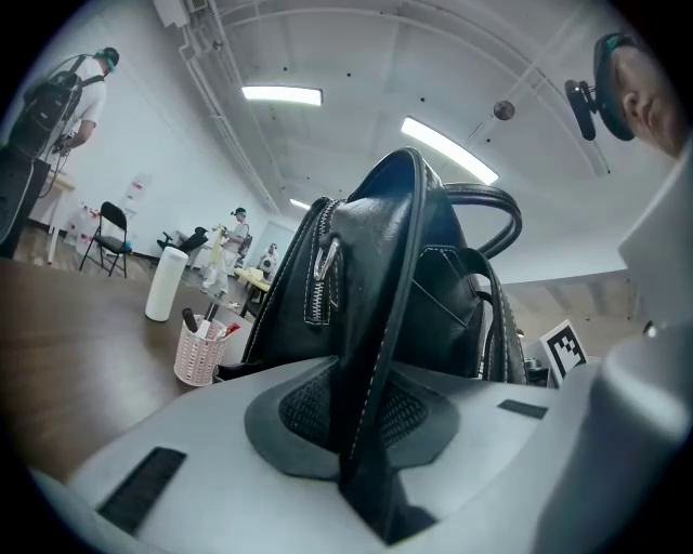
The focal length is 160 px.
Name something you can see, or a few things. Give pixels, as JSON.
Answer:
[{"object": "black shoulder strap", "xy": [378, 325]}, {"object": "bag", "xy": [434, 281]}, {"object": "pink pen cup", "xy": [199, 353]}]

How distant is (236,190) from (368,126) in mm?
3652

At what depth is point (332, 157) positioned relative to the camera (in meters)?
3.370

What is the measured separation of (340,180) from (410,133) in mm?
3058

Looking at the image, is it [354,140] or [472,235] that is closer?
[354,140]

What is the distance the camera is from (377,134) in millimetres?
2397

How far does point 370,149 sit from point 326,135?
0.995 metres

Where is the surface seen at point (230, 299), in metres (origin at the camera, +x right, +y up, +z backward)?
(-2.341, -0.459, -2.852)

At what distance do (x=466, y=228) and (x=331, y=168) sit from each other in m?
3.815

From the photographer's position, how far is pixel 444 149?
138.3cm

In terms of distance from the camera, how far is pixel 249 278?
6.290 feet

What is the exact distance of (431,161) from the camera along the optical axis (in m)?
2.460

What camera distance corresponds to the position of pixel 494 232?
3116 millimetres

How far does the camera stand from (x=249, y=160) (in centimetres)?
293.8

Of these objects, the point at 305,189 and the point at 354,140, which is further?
the point at 305,189

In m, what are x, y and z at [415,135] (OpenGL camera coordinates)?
(0.746, 1.545, -1.387)

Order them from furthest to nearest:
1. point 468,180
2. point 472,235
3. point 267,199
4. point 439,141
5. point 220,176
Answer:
point 267,199, point 472,235, point 220,176, point 468,180, point 439,141

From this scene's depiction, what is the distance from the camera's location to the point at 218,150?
8.325 feet
